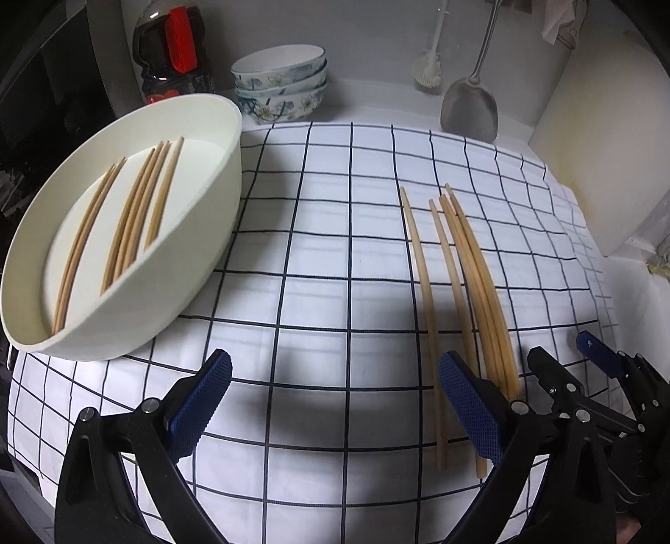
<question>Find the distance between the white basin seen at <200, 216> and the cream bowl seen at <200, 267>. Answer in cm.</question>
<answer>3.9</answer>
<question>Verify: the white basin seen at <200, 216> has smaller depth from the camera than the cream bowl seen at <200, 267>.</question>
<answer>Yes</answer>
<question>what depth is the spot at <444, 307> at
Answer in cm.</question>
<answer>17.9</answer>
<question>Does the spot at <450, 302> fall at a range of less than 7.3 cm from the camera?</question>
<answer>No</answer>
